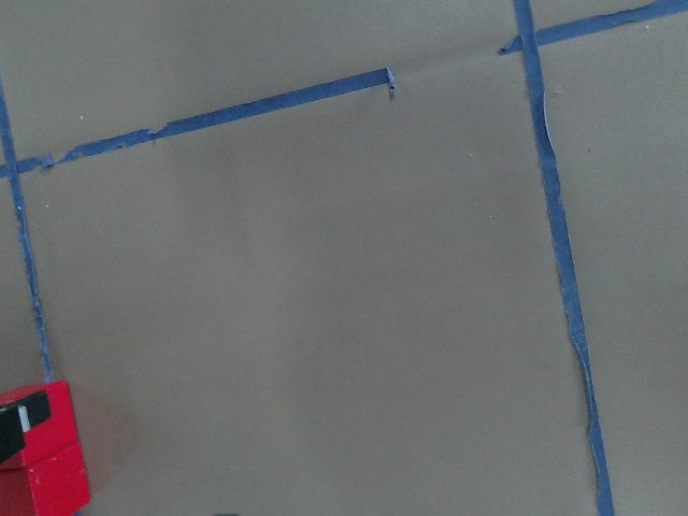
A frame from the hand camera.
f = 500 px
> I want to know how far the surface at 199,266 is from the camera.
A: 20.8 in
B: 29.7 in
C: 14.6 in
C: 14.6 in
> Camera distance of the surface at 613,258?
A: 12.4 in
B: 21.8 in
A: 12.4 in
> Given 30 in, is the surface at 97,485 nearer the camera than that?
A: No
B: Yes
B: Yes
